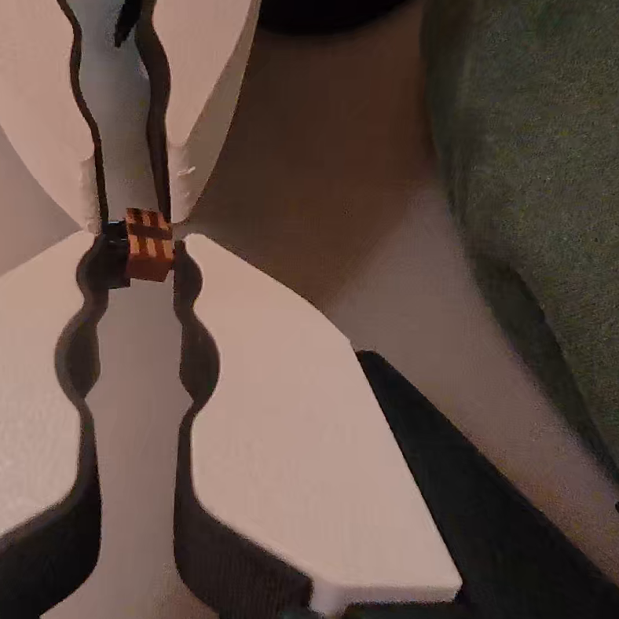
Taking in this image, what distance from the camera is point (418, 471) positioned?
0.270 feet

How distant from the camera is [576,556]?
7.8 centimetres

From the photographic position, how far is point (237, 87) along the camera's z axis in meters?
0.140

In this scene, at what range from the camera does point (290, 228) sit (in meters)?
0.213

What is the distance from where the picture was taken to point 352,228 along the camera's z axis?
0.707 ft
